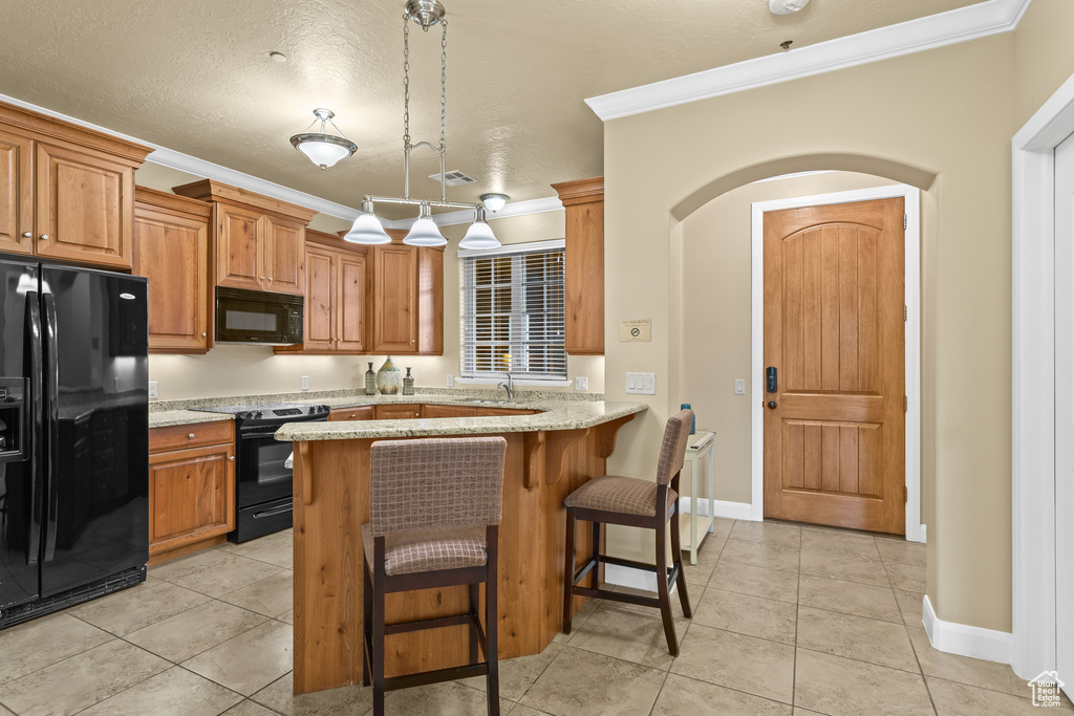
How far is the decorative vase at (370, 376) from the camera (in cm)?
557.0
